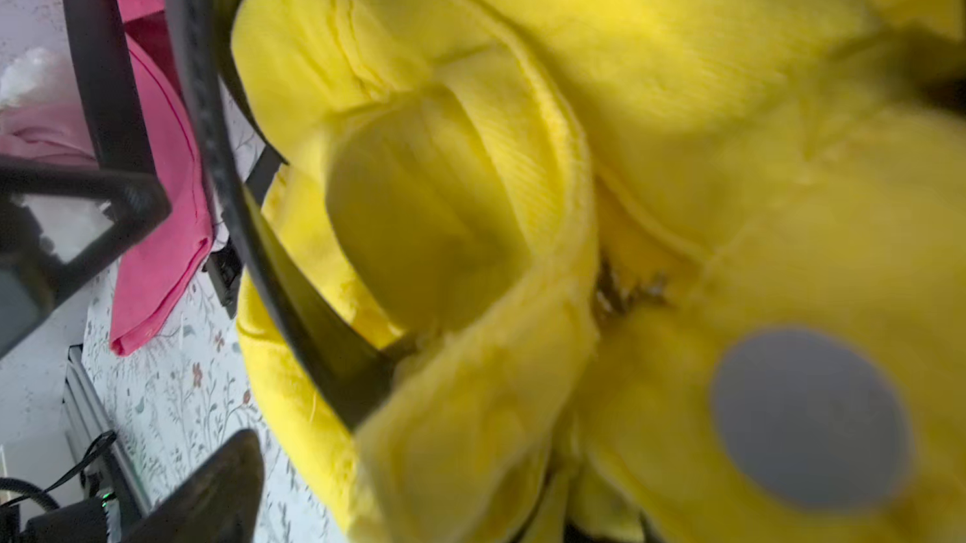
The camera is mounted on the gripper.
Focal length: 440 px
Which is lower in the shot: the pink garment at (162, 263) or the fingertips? The fingertips.
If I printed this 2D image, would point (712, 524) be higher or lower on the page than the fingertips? Lower.
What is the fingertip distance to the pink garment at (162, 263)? Roughly 38.8 centimetres.
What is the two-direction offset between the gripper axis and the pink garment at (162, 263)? Left: 25.8 centimetres / down: 12.4 centimetres.
